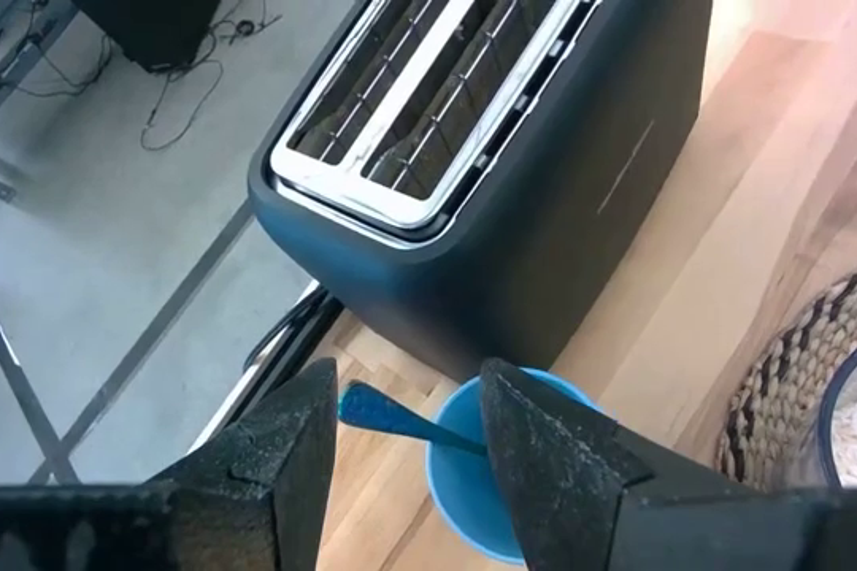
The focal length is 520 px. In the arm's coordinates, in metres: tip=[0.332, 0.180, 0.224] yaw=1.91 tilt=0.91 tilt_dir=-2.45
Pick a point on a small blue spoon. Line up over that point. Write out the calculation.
Small blue spoon: pixel (391, 416)
Spot straight below the gripper: (544, 493)
Gap right in the picture ≈ -0.042 m
Gap up in the picture ≈ 0.019 m
Picture right, in the arm's axes = (cos(yaw), sin(yaw)) = (cos(1.91), sin(1.91)) = (-0.333, 0.943)
Picture up, in the arm's axes = (-sin(yaw), cos(yaw)) = (-0.943, -0.333)
Move = gap right · picture right + gap up · picture up = -0.042 · (-0.333, 0.943) + 0.019 · (-0.943, -0.333) = (-0.004, -0.046) m
New position = tip + move = (0.332, 0.180) + (-0.004, -0.046) = (0.328, 0.134) m
Distance to move = √((-0.004)² + (-0.046)²) = 0.046 m
Lined up before moving (within 0.02 m)? 0.046 ≥ 0.02, so no
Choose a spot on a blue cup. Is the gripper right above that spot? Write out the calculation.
Blue cup: pixel (462, 486)
Spot straight below the gripper: (544, 493)
Gap right in the picture ≈ -0.028 m
Gap up in the picture ≈ -0.003 m
Picture right, in the arm's axes = (cos(yaw), sin(yaw)) = (cos(1.91), sin(1.91)) = (-0.333, 0.943)
Picture up, in the arm's axes = (-sin(yaw), cos(yaw)) = (-0.943, -0.333)
Move = gap right · picture right + gap up · picture up = -0.028 · (-0.333, 0.943) + (-0.003) · (-0.943, -0.333) = (0.012, -0.025) m
New position = tip + move = (0.332, 0.180) + (0.012, -0.025) = (0.344, 0.155) m
Distance to move = √(0.012² + (-0.025)²) = 0.028 m
Lined up (within 0.02 m)? 0.028 ≥ 0.02, so no
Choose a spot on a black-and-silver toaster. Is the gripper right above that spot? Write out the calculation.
Black-and-silver toaster: pixel (488, 206)
Spot straight below the gripper: (544, 493)
Gap right in the picture ≈ 0.014 m, ignoring height (the point only appears left of the landing spot because of the viewpoint)
Gap up in the picture ≈ 0.078 m
Picture right, in the arm's axes = (cos(yaw), sin(yaw)) = (cos(1.91), sin(1.91)) = (-0.333, 0.943)
Picture up, in the arm's axes = (-sin(yaw), cos(yaw)) = (-0.943, -0.333)
Move = gap right · picture right + gap up · picture up = 0.014 · (-0.333, 0.943) + 0.078 · (-0.943, -0.333) = (-0.078, -0.013) m
New position = tip + move = (0.332, 0.180) + (-0.078, -0.013) = (0.254, 0.167) m
Distance to move = √((-0.078)² + (-0.013)²) = 0.079 m
Lined up (within 0.02 m)? 0.079 ≥ 0.02, so no
